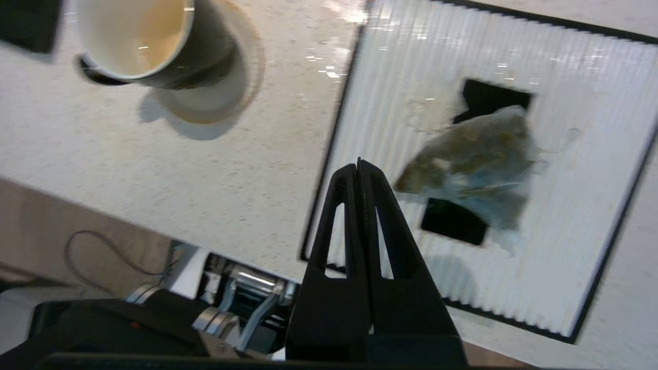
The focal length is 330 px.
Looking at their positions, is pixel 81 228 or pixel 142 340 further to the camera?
pixel 81 228

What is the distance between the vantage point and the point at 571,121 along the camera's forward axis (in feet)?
0.89

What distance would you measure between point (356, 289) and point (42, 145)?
417 millimetres

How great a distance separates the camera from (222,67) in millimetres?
298

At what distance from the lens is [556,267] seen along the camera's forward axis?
0.28m

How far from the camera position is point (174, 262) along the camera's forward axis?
1059 millimetres

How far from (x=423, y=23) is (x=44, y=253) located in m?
1.75

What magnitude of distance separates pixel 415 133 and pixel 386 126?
0.03 metres

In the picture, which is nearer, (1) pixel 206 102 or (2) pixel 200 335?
(1) pixel 206 102

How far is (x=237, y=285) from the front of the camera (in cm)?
102.2

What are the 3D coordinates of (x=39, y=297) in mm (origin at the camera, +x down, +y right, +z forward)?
(147, -392, 440)

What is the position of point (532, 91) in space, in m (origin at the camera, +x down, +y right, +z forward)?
(-0.080, 0.166, 0.272)

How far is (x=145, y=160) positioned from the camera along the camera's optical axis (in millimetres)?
337

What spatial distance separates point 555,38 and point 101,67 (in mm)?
346

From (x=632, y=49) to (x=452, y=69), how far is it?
13.9 centimetres

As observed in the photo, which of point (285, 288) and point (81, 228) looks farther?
point (81, 228)

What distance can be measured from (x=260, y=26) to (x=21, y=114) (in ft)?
0.89

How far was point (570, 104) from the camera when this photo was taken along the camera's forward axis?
27.1cm

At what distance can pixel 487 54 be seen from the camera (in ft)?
0.90

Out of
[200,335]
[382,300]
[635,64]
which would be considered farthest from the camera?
[200,335]

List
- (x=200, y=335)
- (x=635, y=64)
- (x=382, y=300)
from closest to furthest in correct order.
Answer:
(x=382, y=300)
(x=635, y=64)
(x=200, y=335)

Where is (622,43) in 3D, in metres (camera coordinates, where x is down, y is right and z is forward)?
(-0.115, 0.232, 0.262)

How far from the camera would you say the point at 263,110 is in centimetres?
31.6
